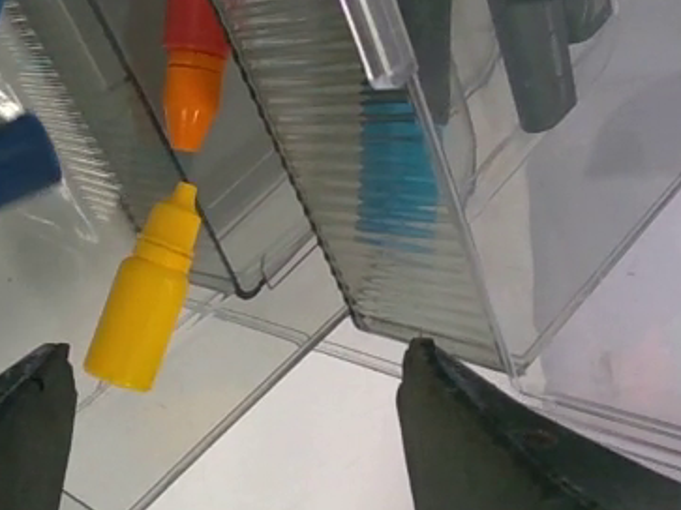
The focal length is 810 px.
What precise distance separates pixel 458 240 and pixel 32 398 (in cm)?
9.7

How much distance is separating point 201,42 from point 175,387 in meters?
0.10

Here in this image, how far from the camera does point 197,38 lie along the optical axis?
213mm

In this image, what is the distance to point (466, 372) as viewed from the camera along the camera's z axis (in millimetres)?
123

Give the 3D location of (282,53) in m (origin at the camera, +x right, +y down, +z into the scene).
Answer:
(-0.013, -0.043, 0.172)

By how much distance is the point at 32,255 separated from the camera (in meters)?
0.27

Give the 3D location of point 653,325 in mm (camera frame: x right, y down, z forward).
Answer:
(171, 39, 470)

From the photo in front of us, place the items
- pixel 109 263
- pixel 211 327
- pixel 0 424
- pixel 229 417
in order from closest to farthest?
pixel 0 424 → pixel 229 417 → pixel 211 327 → pixel 109 263

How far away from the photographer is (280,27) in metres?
0.17

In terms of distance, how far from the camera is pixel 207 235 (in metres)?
0.25

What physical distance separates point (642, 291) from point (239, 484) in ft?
0.83

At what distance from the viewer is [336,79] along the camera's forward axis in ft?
0.54

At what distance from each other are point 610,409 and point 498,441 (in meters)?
0.44

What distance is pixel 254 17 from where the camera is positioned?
0.17 metres

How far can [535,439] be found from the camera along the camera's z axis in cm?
9.8

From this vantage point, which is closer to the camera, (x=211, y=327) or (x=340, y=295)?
(x=340, y=295)

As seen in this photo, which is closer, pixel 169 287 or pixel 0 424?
pixel 0 424

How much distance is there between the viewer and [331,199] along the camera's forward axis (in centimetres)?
19.6

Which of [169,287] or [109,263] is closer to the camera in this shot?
[169,287]

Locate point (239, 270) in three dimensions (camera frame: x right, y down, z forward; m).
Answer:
(-0.034, 0.005, 0.263)

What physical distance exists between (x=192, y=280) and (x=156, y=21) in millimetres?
85

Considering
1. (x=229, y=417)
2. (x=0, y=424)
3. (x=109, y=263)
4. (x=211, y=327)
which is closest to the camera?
(x=0, y=424)

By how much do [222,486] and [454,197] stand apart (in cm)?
22.7
